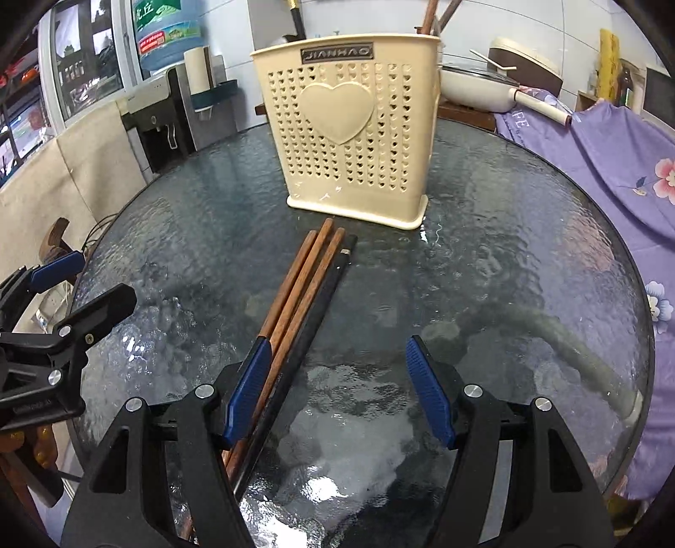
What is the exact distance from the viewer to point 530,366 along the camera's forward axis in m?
0.123

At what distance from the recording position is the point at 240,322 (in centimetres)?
16.6

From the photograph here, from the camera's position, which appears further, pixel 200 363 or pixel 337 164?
pixel 337 164

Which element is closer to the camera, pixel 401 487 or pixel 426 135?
pixel 401 487

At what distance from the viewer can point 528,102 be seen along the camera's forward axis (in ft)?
1.446

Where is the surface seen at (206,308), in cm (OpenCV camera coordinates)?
(-9.8, 2.7, 17.6)

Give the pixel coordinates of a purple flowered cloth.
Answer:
[612, 169]

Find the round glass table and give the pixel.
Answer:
[506, 253]

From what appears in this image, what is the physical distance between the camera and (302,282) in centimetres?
17.6

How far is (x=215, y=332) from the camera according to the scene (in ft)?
0.530

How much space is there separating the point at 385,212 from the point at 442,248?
0.057 meters

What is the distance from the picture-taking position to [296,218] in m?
0.240

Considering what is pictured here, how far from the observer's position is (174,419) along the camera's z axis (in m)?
0.062

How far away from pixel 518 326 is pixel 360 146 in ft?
0.564

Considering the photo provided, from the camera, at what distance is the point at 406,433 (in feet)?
0.365

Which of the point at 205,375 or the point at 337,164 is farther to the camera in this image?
the point at 337,164

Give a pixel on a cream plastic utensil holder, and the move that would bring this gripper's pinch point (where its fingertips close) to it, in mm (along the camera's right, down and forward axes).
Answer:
[350, 127], offset (9, -140, 36)

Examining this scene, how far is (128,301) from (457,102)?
84.8 cm

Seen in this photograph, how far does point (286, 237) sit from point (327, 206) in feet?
0.161

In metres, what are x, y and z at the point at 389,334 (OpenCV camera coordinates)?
(0.032, 0.038, 0.153)
